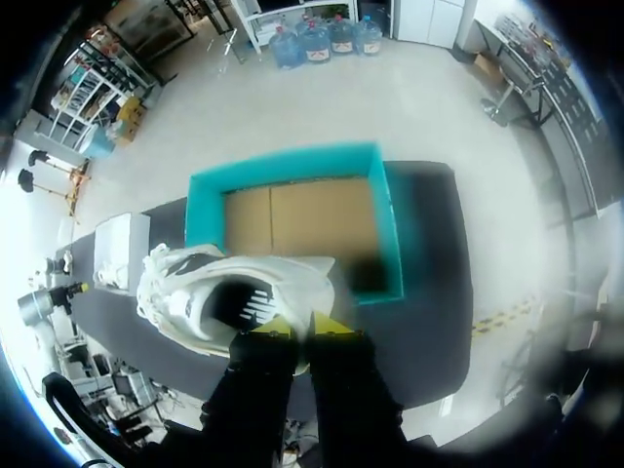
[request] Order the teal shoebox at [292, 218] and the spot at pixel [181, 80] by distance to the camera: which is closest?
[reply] The teal shoebox at [292, 218], it seems.
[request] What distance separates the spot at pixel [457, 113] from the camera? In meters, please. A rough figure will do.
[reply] Around 1.18 m.
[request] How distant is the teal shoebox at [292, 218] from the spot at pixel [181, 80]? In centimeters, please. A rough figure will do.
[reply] ~322 cm
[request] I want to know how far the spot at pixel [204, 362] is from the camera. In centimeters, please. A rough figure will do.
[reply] The spot at pixel [204, 362] sits about 50 cm away.
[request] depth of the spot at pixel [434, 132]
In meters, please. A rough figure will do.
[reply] The spot at pixel [434, 132] sits about 1.20 m away.
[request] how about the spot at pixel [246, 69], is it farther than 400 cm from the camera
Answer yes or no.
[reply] no
